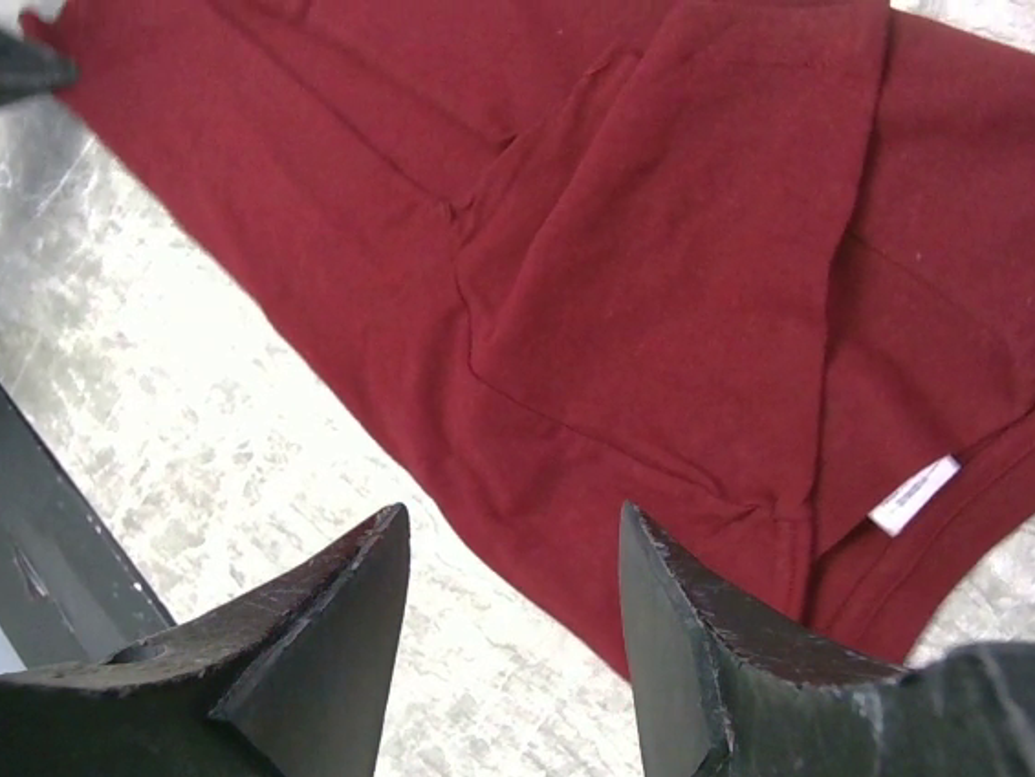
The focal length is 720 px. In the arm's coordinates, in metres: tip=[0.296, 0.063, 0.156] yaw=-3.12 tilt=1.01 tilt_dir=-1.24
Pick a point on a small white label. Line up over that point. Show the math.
Small white label: pixel (907, 503)
Going straight down, the gripper lands at: (692, 504)
Error right in the image ≈ 0.074 m
Error up in the image ≈ 0.001 m
Image right, in the arm's axes = (cos(yaw), sin(yaw)) = (cos(-3.12), sin(-3.12)) = (-1.000, -0.022)
Image up, in the arm's axes = (-sin(yaw), cos(yaw)) = (0.022, -1.000)
Move = error right × image right + error up × image up = 0.074 × (-1.000, -0.022) + 0.001 × (0.022, -1.000) = (-0.074, -0.003) m
New position = tip + move = (0.296, 0.063) + (-0.074, -0.003) = (0.222, 0.060) m
Distance to move = √((-0.074)² + (-0.003)²) = 0.074 m
Lined up before moving (within 0.02 m)? 0.074 ≥ 0.02, so no
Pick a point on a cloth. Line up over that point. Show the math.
Cloth: pixel (715, 264)
Going straight down, the gripper lands at: (692, 504)
Error right in the image ≈ 0.012 m
Error up in the image ≈ 0.090 m
Image right, in the arm's axes = (cos(yaw), sin(yaw)) = (cos(-3.12), sin(-3.12)) = (-1.000, -0.022)
Image up, in the arm's axes = (-sin(yaw), cos(yaw)) = (0.022, -1.000)
Move = error right × image right + error up × image up = 0.012 × (-1.000, -0.022) + 0.090 × (0.022, -1.000) = (-0.010, -0.090) m
New position = tip + move = (0.296, 0.063) + (-0.010, -0.090) = (0.286, -0.027) m
Distance to move = √((-0.010)² + (-0.090)²) = 0.091 m
Lined up before moving (within 0.02 m)? 0.091 ≥ 0.02, so no
